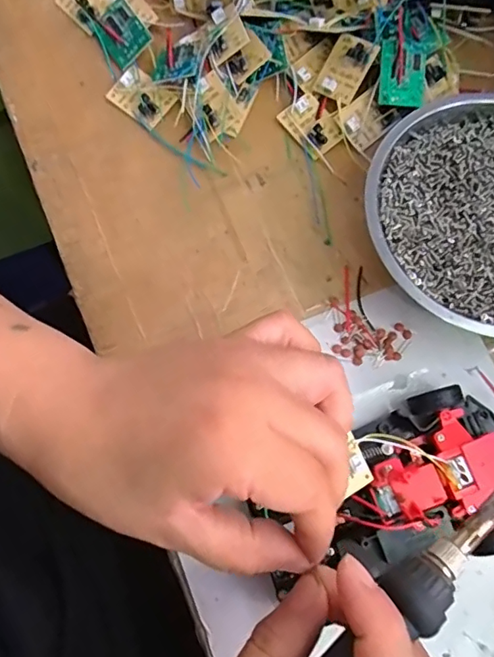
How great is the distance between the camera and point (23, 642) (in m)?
0.245

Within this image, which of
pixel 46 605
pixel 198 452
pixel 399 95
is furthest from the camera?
pixel 399 95

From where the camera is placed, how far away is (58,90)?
351 mm

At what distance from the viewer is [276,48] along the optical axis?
346mm

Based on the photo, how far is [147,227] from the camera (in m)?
0.328

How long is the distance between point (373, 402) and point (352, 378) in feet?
0.059

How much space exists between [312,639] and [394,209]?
0.215 meters

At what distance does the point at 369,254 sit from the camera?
12.80 inches

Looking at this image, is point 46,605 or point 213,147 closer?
point 46,605

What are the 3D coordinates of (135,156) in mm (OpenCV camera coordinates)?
(-74, -114, 344)

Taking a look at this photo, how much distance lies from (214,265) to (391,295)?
0.366ft

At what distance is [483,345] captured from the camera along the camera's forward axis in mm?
313

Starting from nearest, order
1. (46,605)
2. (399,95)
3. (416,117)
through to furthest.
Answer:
1. (46,605)
2. (416,117)
3. (399,95)

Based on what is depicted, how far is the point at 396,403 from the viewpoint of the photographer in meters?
0.300

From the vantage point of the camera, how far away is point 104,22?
355 mm

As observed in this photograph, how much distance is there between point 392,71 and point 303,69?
0.192ft

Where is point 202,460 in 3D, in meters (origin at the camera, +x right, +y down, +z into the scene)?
(-0.014, 0.041, 0.163)

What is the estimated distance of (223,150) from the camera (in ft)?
1.114

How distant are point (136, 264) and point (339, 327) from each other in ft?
0.431

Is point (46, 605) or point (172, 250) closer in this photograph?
point (46, 605)

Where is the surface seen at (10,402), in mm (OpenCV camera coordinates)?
(-86, 27, 190)

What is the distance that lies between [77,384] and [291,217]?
7.34 inches

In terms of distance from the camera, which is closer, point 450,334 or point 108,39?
point 450,334
